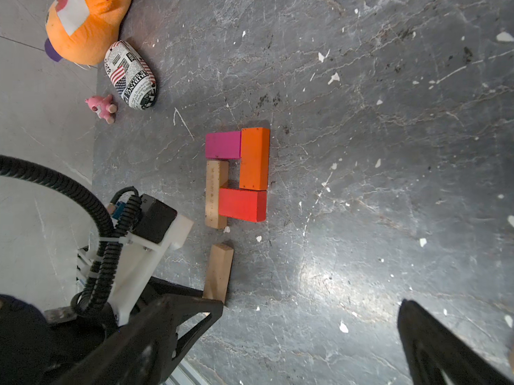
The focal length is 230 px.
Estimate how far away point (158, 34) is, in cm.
37.8
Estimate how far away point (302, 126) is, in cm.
22.5
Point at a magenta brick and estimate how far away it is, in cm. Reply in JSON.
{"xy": [223, 143], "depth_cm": 26.6}
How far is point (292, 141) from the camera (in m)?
0.23
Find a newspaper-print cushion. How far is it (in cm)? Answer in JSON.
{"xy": [128, 70], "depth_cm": 37.9}
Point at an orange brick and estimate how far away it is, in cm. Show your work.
Position in the image: (255, 137)
Edges: (240, 158), (268, 159)
Size in the image = sqrt((268 - 240)^2 + (159 - 158)^2) = 28 px
Actual size: about 3.1 cm
Distance = focal length * actual size / size in the image = 230 * 3.1 / 28 = 25.5 cm
